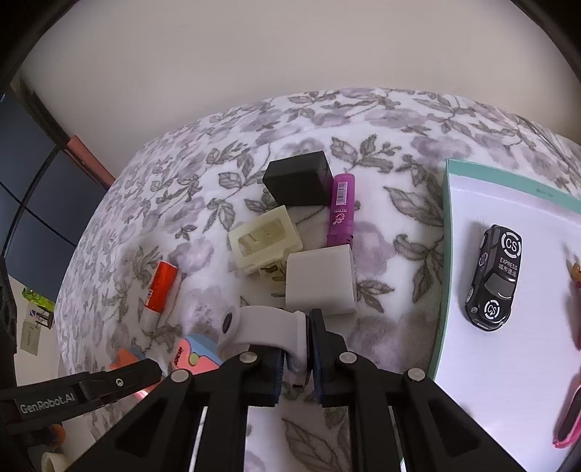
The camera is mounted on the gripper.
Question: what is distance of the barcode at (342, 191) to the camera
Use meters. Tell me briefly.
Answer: In camera coordinates, the barcode at (342, 191) has a depth of 0.179 m.

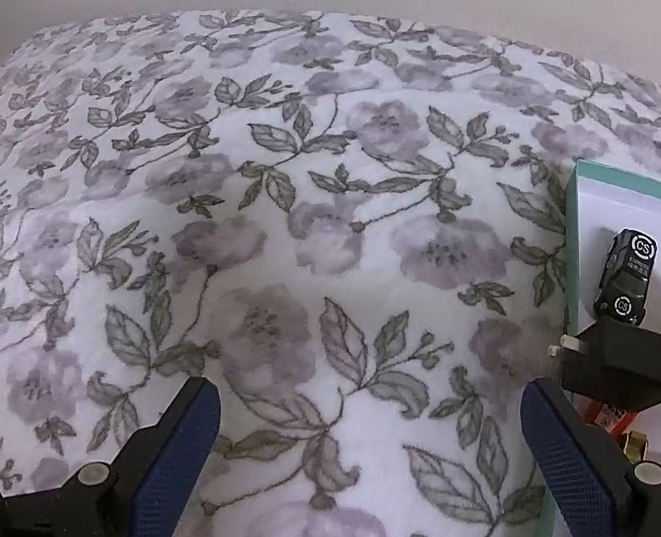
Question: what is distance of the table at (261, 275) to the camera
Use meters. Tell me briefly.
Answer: In camera coordinates, the table at (261, 275) has a depth of 0.285 m.

